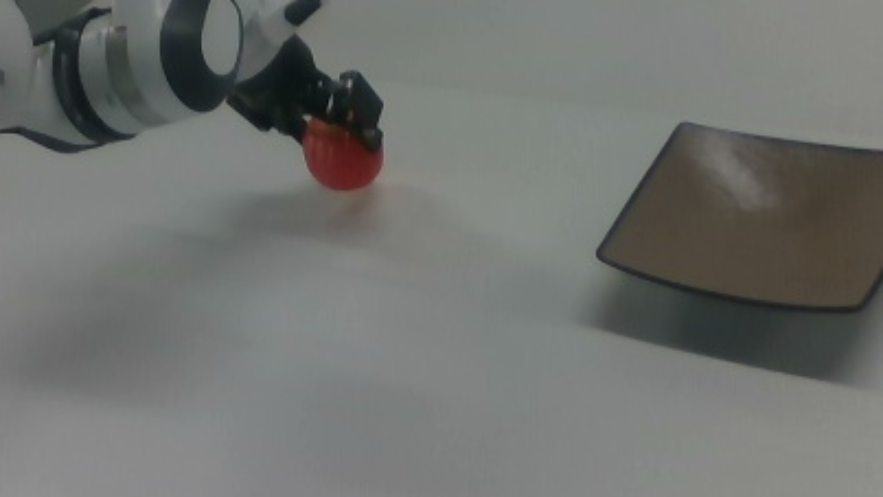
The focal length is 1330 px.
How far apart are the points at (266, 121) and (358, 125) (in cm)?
10.0
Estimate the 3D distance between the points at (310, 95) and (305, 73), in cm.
2.7
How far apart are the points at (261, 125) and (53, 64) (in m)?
0.285
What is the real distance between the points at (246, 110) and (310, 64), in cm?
10.4
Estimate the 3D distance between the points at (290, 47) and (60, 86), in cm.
21.5
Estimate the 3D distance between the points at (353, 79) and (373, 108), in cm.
4.5
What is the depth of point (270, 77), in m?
1.125
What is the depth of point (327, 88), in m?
1.165
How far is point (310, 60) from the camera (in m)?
1.157
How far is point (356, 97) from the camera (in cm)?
115.9
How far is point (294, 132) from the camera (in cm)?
125.6
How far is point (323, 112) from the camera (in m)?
1.187
